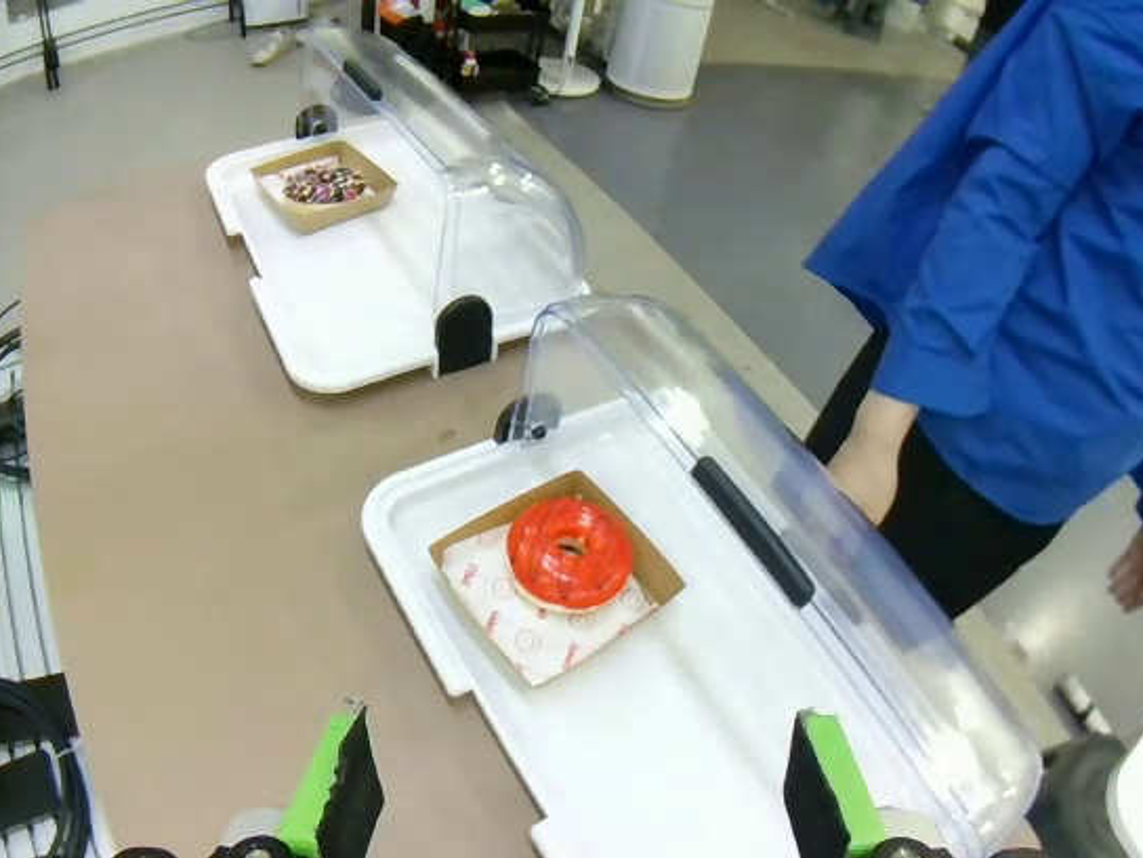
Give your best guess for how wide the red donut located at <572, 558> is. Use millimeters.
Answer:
88mm
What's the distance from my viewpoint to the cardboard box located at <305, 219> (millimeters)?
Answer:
746mm
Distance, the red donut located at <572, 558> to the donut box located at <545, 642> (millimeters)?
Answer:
62mm
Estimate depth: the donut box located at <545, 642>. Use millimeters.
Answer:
530mm
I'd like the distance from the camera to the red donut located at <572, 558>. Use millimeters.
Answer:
539mm
